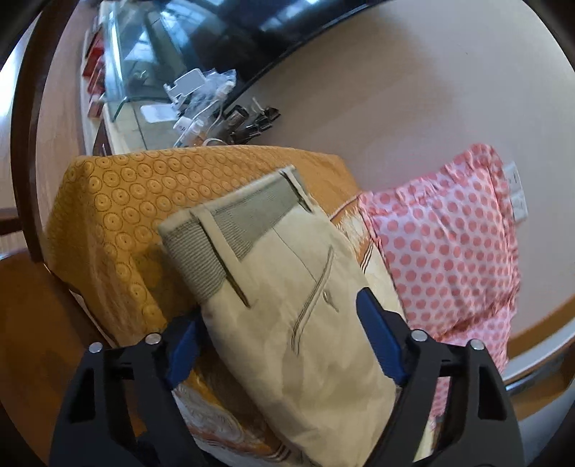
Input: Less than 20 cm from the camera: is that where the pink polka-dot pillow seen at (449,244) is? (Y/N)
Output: N
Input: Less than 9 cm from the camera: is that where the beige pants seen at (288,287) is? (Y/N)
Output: N
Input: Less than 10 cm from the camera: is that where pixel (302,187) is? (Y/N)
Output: N
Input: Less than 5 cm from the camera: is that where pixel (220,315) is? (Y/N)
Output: N
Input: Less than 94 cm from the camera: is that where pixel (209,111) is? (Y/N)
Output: Y
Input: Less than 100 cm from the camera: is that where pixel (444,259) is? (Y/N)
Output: Y
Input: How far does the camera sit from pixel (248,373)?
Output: Around 9.1 cm.
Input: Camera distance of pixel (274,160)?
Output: 24.1 cm.
